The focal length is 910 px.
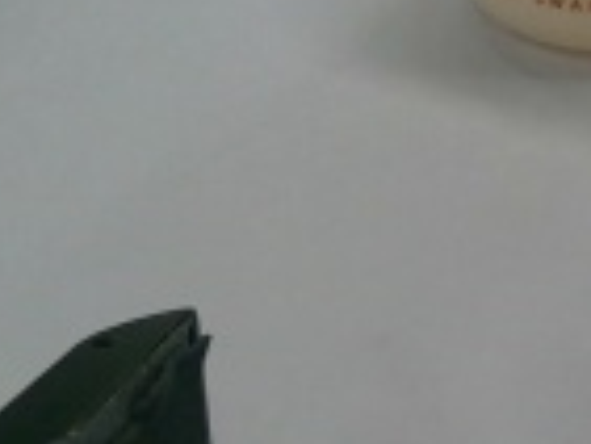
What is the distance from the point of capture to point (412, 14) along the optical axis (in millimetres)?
275

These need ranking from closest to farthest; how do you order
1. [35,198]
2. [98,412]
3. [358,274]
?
[98,412], [358,274], [35,198]

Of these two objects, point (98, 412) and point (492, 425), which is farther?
point (492, 425)

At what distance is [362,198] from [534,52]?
0.215ft

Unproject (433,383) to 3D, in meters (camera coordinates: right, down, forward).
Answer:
(0.027, 0.032, 0.177)

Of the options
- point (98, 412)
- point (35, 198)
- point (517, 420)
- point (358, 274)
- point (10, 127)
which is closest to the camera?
point (98, 412)

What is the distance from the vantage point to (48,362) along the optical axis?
0.22 m

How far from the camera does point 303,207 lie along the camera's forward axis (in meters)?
0.23

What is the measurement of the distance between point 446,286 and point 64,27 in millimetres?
193

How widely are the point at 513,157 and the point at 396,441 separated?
0.266 ft

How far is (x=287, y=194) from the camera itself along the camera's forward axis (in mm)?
234

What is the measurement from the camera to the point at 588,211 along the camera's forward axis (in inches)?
7.72

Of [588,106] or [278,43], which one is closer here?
[588,106]

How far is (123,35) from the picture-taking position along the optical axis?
318 mm

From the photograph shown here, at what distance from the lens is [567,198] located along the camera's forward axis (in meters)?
0.20

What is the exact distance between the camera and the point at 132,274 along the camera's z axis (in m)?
0.23

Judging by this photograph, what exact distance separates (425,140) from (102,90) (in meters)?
0.11

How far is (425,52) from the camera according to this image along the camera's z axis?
260 millimetres

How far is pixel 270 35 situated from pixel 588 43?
10.5 centimetres

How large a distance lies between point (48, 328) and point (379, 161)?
0.09 metres

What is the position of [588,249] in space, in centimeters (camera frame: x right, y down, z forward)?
(6.3, 0.5, 18.8)

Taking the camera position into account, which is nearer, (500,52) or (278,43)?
(500,52)

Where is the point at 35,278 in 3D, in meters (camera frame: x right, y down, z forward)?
(-0.062, 0.015, 0.242)
